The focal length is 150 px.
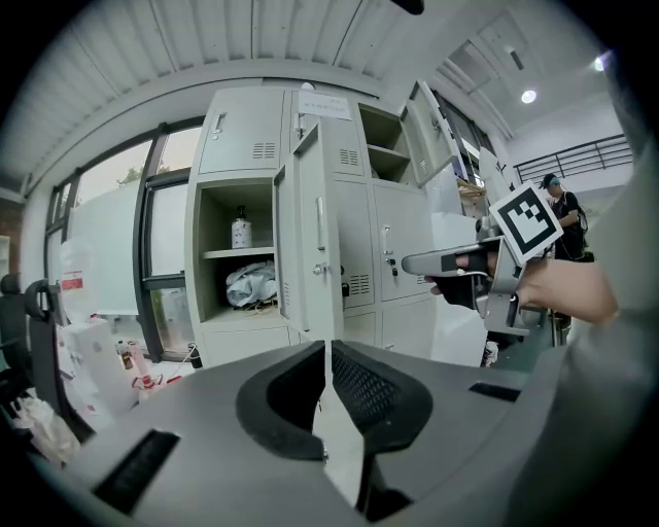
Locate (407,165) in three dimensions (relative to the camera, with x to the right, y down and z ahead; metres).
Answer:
(0.404, -0.518, 0.668)

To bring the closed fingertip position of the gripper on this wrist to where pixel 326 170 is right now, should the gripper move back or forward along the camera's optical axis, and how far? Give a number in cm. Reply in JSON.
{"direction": "forward", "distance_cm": 11.6}

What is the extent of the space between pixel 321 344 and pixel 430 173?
678 millimetres

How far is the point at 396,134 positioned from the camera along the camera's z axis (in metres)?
0.678

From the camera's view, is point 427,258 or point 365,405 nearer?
point 365,405

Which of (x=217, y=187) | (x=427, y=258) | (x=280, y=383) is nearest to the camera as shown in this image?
(x=280, y=383)

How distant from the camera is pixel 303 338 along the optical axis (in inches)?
17.63

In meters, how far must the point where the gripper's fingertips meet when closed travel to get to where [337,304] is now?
0.122

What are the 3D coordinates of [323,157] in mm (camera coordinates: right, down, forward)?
(-7, -177, 225)

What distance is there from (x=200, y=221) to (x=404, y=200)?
2.397 feet

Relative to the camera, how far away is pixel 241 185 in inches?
16.86

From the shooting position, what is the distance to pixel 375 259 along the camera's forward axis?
51.7 centimetres

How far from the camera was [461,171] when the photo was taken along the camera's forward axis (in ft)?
4.581

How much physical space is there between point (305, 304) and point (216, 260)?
17.47 inches

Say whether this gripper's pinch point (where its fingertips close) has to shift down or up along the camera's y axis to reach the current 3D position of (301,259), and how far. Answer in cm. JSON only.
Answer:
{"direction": "up", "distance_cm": 6.6}

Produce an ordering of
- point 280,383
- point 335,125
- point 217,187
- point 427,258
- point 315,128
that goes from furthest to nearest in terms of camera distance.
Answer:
point 335,125 > point 217,187 > point 315,128 > point 427,258 > point 280,383

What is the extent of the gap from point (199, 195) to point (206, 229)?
0.115 meters

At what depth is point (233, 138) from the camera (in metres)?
0.383

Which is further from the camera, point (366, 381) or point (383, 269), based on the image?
point (383, 269)

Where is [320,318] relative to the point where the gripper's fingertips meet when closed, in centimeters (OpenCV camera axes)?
(-2.2, 4.0, 15.6)

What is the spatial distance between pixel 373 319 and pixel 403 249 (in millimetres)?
281

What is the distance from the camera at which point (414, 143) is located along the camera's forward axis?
550 millimetres

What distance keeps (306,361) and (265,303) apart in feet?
1.689

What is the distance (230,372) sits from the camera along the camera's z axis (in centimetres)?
6.2

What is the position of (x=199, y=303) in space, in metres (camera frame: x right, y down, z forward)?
(-0.380, 0.110, 0.375)

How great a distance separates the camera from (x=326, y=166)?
226mm
